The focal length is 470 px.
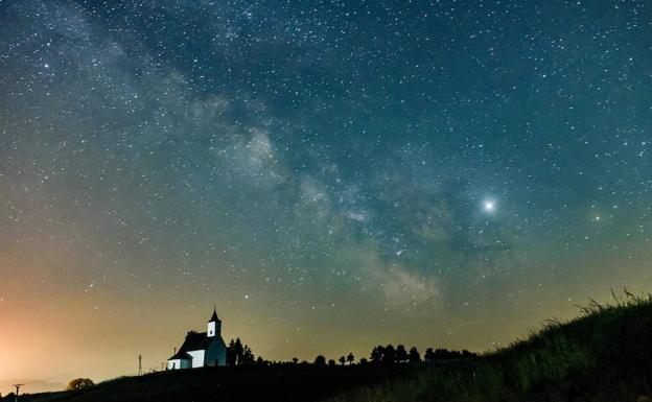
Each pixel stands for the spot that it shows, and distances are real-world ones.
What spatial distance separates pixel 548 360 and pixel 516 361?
1368mm

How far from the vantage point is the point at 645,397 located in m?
5.61

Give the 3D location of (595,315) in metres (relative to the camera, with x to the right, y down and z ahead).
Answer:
(5.45, 2.33, 9.57)

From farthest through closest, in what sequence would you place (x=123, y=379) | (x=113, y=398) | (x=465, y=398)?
(x=123, y=379), (x=113, y=398), (x=465, y=398)

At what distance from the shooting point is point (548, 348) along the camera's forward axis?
9.15m

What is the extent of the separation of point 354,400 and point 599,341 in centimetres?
652

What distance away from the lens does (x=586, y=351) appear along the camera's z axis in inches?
304

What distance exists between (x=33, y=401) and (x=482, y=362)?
78.6m

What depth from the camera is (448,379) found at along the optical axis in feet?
37.1

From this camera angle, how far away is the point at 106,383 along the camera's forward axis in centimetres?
6206

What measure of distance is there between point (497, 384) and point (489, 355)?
448cm

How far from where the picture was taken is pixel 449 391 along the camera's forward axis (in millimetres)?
10422

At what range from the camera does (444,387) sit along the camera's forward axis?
10.4 metres

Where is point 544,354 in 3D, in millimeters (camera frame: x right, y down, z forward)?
(3895, 2733, 8414)

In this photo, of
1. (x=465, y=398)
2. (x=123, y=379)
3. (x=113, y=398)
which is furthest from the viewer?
(x=123, y=379)

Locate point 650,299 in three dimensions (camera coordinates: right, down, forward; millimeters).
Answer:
(6100, 1847, 8891)

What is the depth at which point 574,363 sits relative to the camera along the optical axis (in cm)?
766

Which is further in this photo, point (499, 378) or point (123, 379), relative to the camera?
point (123, 379)

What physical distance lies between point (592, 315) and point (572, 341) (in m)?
1.55

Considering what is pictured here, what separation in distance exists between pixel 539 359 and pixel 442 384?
303cm

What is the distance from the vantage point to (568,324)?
1051 cm
